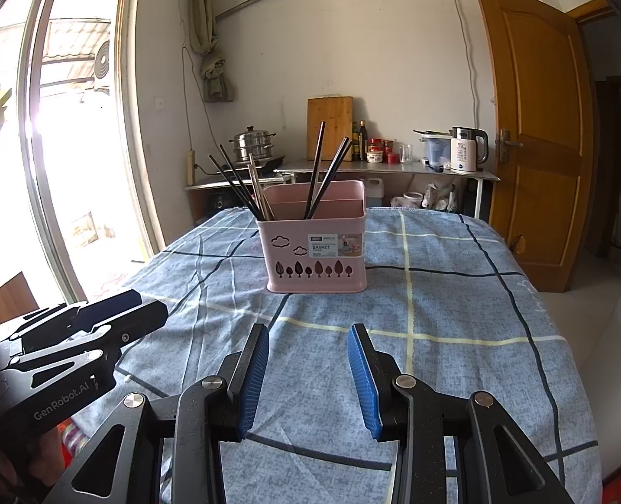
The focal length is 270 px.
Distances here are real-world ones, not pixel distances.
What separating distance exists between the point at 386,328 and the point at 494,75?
149.4 cm

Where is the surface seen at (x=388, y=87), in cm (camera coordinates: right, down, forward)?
(49.9, -106.2, 142.7)

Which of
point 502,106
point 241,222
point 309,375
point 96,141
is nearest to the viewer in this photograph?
point 309,375

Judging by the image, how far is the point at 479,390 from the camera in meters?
0.195

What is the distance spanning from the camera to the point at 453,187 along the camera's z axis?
1.447 meters

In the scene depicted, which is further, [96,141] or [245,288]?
[96,141]

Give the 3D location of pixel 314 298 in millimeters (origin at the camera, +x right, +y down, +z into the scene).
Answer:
(5, 64, 364)

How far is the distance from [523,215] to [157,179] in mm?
2161

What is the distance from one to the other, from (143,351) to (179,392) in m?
0.096

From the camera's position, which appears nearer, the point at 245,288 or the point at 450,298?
the point at 450,298

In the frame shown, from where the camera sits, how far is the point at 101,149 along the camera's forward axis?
7.051ft

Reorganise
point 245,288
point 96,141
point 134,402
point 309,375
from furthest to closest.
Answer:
point 96,141 > point 245,288 > point 309,375 > point 134,402

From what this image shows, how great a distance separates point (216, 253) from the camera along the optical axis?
1.727 ft

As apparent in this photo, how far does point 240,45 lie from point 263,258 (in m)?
1.925

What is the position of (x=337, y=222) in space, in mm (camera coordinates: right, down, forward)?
(34, -38, 334)

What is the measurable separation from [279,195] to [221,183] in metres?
1.216

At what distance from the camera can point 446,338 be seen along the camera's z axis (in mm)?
263

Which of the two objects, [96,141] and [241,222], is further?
[96,141]

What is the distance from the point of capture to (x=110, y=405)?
0.194 m

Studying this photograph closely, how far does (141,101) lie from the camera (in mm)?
1121

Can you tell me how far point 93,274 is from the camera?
2.093m

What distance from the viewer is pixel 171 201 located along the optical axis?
58.80 inches

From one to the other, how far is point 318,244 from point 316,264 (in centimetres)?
3.1
